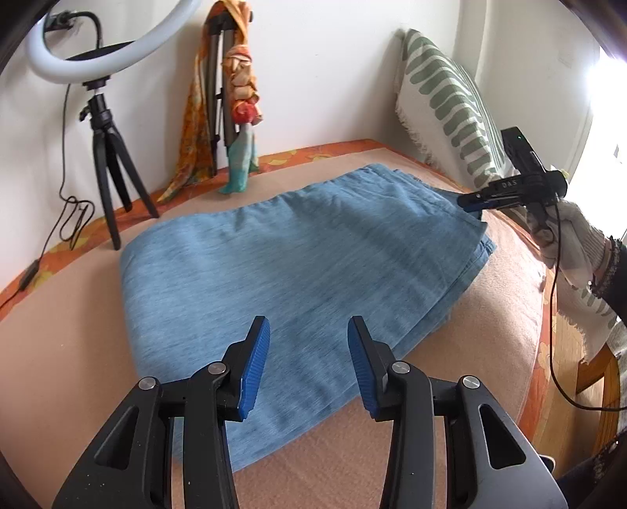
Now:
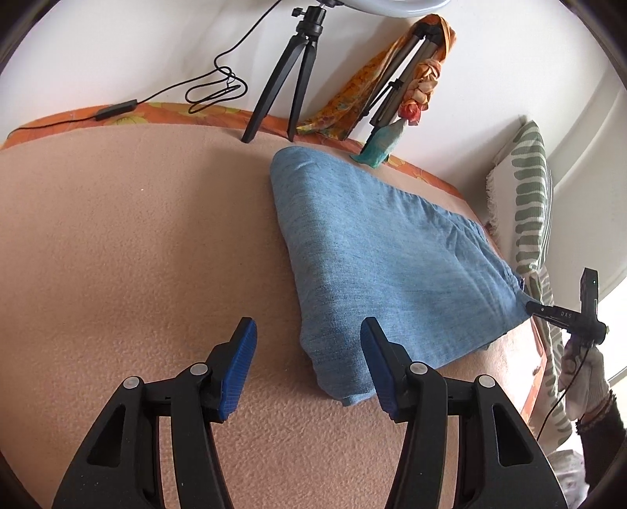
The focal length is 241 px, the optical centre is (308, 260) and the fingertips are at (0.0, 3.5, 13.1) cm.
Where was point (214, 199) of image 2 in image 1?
[99, 327]
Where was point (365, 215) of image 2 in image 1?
[199, 269]
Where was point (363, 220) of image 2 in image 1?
[193, 281]
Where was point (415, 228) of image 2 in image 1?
[282, 233]
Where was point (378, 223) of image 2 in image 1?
[219, 268]
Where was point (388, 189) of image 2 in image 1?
[235, 213]
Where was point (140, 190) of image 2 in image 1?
[59, 345]
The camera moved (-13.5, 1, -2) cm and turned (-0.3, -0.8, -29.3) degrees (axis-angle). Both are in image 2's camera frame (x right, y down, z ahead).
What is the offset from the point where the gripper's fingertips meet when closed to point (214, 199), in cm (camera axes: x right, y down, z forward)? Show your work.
Same point in image 1: (99, 327)
Lens distortion: too large to triangulate
Depth: about 19.6 cm
Right of the camera: about -8.3 cm
Down from the camera: about -5.4 cm
From the fingertips = (right, down, depth) - fingertips = (-8.3, -5.4, 19.6) - (0.0, 3.5, 13.1) = (-8.3, -8.9, 6.5) cm
Would the fingertips close on that exact spot? no
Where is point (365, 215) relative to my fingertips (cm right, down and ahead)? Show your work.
Same point in image 1: (199, 269)
Lens distortion: small
Without the rotation = (199, 269) rotated by (0.3, 0.8, 29.3) degrees = (213, 214)
Shift in x = 213 - 365 = -152 px
Pixels from centre = 213 - 308 = -95 px
Depth = (focal length * move right - pixels from centre * move ahead) / shift = (241 * (-13.5) - (-95) * (-2)) / (-152) = (-3253.5 - 190) / (-152) = -3443.5 / (-152) = 22.7 cm
Right of the camera: about 5.5 cm
Down from the camera: about -4.4 cm
From the fingertips = (right, down, depth) - fingertips = (5.5, -4.4, 22.7) - (0.0, 3.5, 13.1) = (5.5, -7.9, 9.6) cm
Would the fingertips close on that exact spot? no
